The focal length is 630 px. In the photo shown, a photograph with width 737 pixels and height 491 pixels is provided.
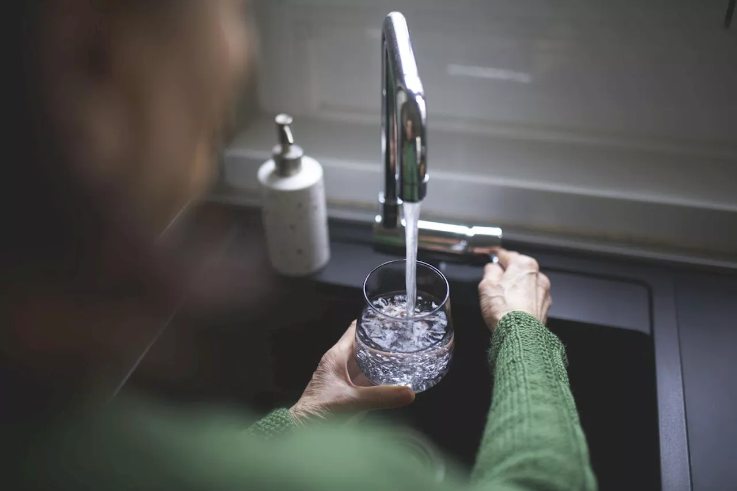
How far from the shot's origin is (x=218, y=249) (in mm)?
1024

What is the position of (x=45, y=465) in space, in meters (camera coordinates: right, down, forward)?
(-0.32, 0.22, 0.63)

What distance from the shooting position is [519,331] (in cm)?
73

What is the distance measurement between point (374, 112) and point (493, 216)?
0.97 ft

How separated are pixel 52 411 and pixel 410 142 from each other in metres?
0.52

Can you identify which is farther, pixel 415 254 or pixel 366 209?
pixel 366 209

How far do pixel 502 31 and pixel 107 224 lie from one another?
0.66 meters

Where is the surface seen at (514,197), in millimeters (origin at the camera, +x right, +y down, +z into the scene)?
(235, -78, 1018)

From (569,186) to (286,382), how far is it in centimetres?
53

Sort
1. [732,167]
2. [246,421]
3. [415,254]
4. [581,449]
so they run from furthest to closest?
[732,167] > [246,421] > [415,254] > [581,449]

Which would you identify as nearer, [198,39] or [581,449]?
[581,449]

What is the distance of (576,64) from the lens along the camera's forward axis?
3.30ft

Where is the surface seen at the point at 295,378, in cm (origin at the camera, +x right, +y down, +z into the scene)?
(-11, 19, 91)

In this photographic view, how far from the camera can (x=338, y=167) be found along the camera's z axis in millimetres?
1070

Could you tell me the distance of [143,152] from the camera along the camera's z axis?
2.73ft

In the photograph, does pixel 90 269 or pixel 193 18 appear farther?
pixel 193 18

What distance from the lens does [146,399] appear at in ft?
2.77

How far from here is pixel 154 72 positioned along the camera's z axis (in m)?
0.83

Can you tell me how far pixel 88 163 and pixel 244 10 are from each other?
459 millimetres

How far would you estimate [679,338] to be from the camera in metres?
0.87

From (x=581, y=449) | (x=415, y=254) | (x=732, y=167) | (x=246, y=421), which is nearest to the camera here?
(x=581, y=449)

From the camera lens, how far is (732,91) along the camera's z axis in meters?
0.97

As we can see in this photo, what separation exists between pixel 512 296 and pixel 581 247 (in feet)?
0.77
